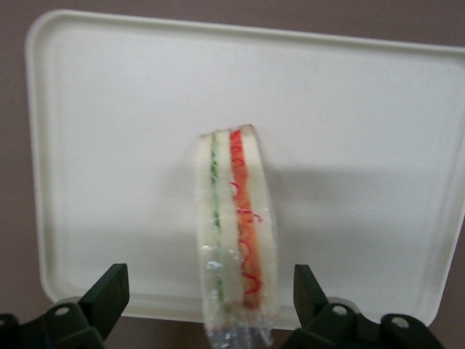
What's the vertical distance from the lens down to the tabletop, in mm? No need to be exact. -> approximately 245 mm
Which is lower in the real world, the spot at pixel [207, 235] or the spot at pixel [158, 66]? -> the spot at pixel [158, 66]
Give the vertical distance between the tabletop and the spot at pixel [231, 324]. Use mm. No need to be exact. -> approximately 97 mm
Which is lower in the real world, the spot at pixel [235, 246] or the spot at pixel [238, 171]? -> the spot at pixel [238, 171]
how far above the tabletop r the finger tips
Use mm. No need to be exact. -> approximately 98 mm
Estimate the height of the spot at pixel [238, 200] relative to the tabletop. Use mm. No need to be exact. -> approximately 66 mm
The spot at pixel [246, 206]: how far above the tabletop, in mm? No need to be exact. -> approximately 68 mm
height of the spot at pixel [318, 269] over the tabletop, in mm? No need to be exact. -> approximately 0 mm
